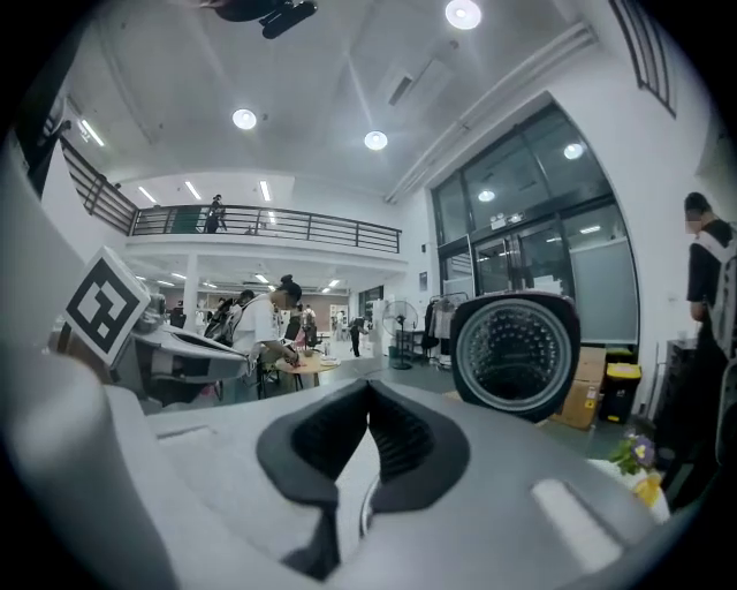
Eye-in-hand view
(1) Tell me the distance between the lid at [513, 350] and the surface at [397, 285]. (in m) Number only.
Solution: 4.90
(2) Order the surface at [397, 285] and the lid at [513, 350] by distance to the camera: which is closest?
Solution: lid at [513, 350]
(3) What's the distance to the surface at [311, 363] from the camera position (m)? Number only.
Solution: 1.40
